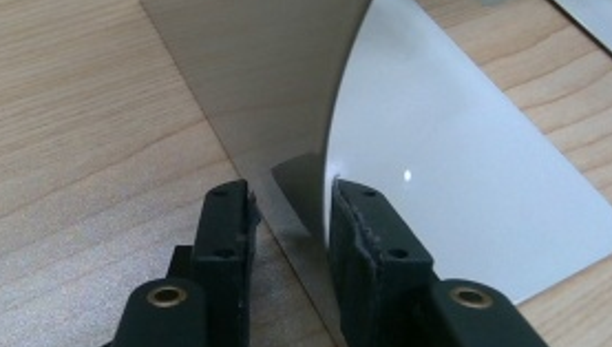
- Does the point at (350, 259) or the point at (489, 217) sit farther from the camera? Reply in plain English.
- That would be the point at (489, 217).
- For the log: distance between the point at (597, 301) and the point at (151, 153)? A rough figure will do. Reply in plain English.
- That's roughly 12 centimetres.
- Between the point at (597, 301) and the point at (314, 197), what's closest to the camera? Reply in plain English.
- The point at (314, 197) is nearer.
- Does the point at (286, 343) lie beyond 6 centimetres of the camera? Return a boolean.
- true
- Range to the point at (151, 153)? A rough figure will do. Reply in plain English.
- 12 centimetres from the camera.
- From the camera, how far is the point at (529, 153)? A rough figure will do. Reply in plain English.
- Somewhere near 14 centimetres.
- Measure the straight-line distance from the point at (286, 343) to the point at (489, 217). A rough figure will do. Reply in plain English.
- Just about 6 centimetres.
